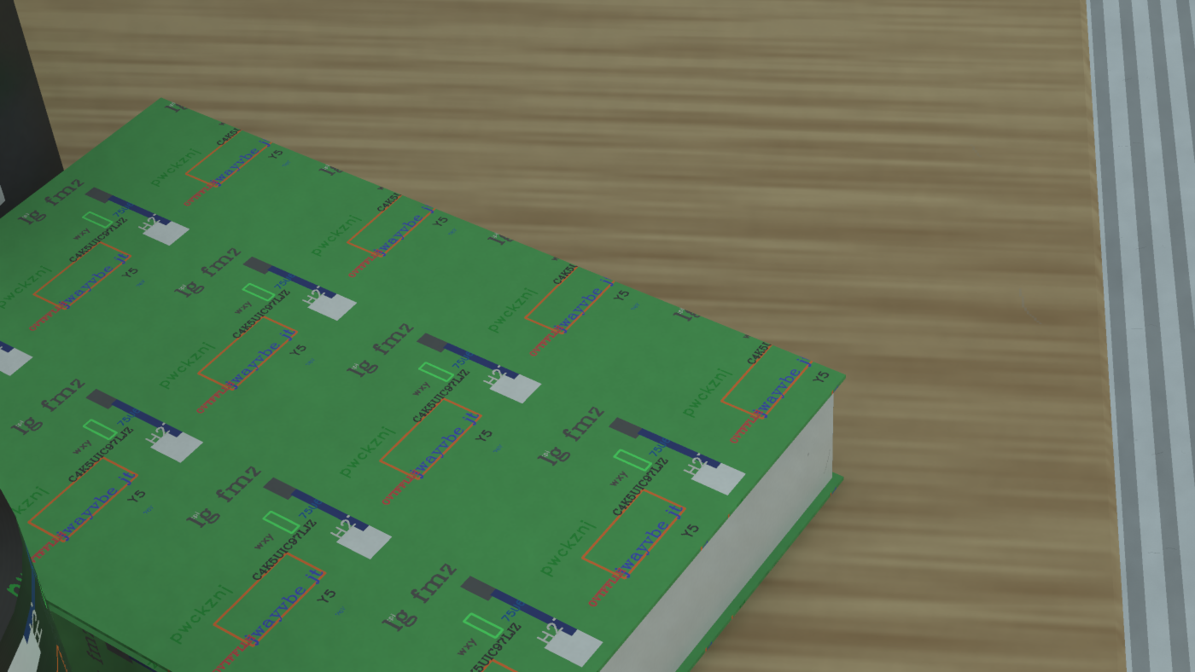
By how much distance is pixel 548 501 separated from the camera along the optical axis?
41.9 cm

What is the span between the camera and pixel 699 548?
0.41 metres

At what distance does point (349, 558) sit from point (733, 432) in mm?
81

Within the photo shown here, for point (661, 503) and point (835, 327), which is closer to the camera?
point (661, 503)

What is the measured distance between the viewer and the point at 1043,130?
1.799ft

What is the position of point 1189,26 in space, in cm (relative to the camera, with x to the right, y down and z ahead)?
(49.4, -25.9, 177.2)

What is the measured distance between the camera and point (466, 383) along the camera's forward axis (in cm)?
44.5

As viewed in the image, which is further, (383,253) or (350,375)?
(383,253)

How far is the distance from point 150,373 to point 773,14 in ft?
0.74

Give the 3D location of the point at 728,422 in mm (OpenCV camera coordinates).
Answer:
(27, 18, 432)

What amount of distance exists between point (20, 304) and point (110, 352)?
29 millimetres

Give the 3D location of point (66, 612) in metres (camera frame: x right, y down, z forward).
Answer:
(-0.102, 0.053, 0.406)

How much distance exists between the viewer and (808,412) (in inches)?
17.03

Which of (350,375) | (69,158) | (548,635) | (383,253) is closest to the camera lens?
(548,635)

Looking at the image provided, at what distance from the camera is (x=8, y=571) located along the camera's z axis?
29.7 cm

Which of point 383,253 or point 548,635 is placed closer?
point 548,635

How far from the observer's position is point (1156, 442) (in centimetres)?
142.4

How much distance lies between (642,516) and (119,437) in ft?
0.37

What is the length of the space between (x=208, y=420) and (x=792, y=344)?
0.452 ft

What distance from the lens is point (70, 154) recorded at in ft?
1.86

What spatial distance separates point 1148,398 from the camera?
1455mm

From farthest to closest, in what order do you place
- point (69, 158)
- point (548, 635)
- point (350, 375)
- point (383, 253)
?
1. point (69, 158)
2. point (383, 253)
3. point (350, 375)
4. point (548, 635)

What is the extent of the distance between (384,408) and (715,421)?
69 mm
